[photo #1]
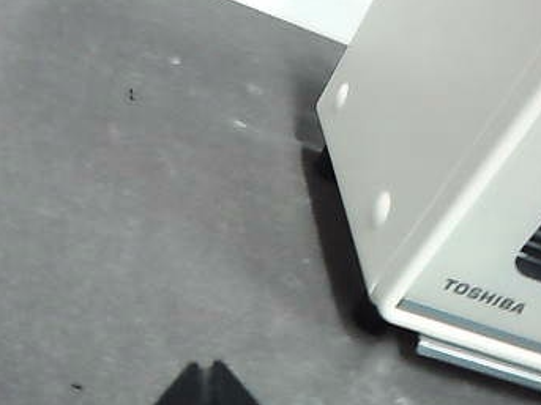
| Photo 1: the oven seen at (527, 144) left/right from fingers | right by 12.3 cm |
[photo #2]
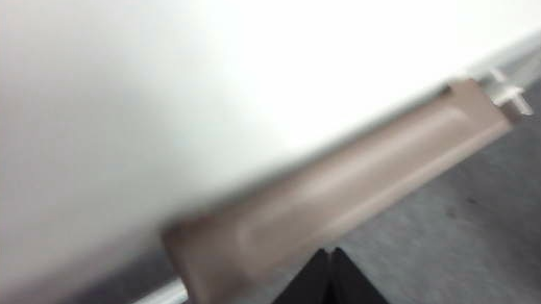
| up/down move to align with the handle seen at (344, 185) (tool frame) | up by 0.2 cm |
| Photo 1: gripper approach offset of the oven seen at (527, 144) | 16.4 cm |
